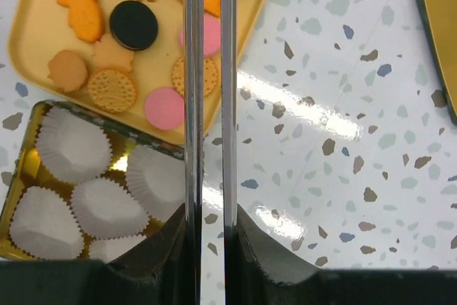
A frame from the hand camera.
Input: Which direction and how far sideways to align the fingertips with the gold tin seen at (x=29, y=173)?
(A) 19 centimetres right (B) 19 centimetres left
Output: (B) 19 centimetres left
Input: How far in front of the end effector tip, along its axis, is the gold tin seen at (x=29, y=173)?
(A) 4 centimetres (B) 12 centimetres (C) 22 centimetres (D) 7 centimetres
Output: (B) 12 centimetres
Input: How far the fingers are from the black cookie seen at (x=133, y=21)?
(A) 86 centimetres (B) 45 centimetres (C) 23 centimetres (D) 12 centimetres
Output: (C) 23 centimetres
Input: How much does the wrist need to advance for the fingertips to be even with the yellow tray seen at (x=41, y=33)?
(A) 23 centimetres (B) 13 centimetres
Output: (A) 23 centimetres
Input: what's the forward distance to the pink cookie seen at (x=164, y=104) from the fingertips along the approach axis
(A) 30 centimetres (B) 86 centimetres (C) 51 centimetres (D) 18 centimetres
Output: (D) 18 centimetres
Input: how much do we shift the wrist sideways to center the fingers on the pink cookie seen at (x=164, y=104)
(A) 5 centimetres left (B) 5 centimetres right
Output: (A) 5 centimetres left
